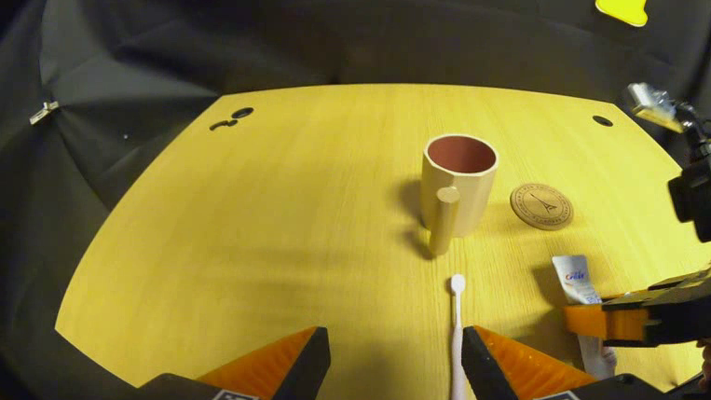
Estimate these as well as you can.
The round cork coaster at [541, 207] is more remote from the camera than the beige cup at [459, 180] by 3 inches.
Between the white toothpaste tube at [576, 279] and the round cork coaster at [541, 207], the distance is 5 inches.
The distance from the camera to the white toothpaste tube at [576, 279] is 9 inches.
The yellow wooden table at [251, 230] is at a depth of 14 inches.
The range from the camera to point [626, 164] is 15 inches.
